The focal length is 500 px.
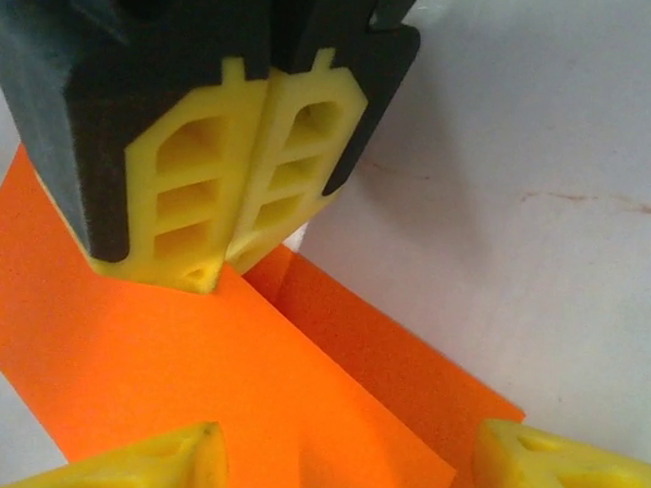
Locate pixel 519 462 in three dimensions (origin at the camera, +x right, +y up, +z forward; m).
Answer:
(0.029, -0.032, 0.071)

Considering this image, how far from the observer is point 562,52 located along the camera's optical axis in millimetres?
117

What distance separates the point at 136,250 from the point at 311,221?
66 mm

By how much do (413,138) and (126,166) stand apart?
8.4 cm

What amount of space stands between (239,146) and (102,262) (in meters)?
0.03

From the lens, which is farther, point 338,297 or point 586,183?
point 338,297

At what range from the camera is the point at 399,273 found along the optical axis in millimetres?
125

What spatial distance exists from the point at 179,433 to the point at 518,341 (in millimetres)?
74

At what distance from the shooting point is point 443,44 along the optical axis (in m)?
0.13

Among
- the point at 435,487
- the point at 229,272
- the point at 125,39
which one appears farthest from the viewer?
the point at 229,272

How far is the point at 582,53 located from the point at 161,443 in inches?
4.79

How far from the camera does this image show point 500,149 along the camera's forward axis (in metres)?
0.12

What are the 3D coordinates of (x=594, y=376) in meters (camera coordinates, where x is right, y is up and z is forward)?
(0.057, -0.028, 0.101)

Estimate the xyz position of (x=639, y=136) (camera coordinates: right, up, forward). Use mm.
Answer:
(68, 23, 106)

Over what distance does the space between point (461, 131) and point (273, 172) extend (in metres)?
0.06

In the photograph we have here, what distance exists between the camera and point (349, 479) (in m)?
0.10

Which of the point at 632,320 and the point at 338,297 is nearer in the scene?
the point at 632,320

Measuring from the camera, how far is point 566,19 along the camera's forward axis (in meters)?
0.12

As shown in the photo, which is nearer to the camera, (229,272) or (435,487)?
(435,487)

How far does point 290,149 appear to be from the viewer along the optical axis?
82 millimetres

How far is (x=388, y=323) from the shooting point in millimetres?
124

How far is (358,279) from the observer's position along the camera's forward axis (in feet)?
0.43

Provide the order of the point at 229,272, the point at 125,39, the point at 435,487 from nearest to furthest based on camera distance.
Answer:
the point at 125,39, the point at 435,487, the point at 229,272
